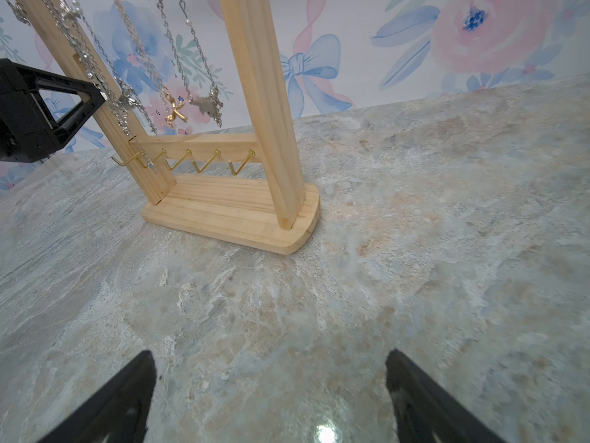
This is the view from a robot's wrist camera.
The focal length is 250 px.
remaining fingertip advance to the jewelry display stand located at <234, 209>?
Answer: 21.3 centimeters from the fingertips.
how much do we shift the wrist sideways to center the fingers on the jewelry display stand located at <234, 209>
Answer: For the jewelry display stand located at <234, 209>: 5.1 centimeters to the left.
